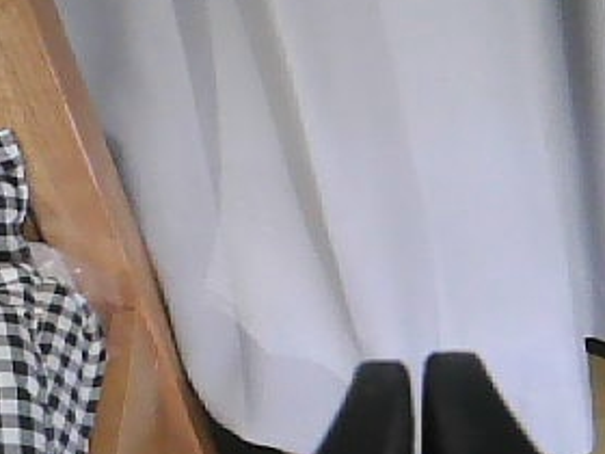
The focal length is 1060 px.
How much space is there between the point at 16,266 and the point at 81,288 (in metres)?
0.089

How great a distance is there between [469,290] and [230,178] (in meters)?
0.270

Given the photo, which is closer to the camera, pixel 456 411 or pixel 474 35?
pixel 456 411

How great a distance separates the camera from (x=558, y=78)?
3.520ft

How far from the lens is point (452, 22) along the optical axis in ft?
3.099

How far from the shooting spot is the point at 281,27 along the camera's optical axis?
886mm

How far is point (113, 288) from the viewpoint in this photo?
978 mm

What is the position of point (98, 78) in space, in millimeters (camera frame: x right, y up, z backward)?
(-180, 132, -967)

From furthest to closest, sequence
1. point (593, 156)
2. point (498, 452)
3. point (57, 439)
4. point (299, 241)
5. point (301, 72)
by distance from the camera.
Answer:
point (593, 156) → point (299, 241) → point (301, 72) → point (57, 439) → point (498, 452)

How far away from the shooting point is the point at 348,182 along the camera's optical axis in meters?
0.975

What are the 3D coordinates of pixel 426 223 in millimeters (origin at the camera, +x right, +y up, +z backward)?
(121, 3, -1041)

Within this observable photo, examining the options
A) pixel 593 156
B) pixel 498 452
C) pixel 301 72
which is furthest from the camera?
pixel 593 156

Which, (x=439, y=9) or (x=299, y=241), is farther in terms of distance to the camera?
(x=299, y=241)

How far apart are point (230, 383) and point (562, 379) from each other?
0.357 metres

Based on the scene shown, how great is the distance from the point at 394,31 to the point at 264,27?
12.5cm

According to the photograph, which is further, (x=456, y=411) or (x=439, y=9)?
(x=439, y=9)

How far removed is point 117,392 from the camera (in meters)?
0.903

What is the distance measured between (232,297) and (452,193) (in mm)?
237

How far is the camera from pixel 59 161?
90.0cm

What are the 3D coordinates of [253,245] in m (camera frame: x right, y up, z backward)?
(-0.046, -0.018, -1.036)

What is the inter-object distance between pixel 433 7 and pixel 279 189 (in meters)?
0.222

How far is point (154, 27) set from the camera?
37.93 inches

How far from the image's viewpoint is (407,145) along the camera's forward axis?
100.2 centimetres
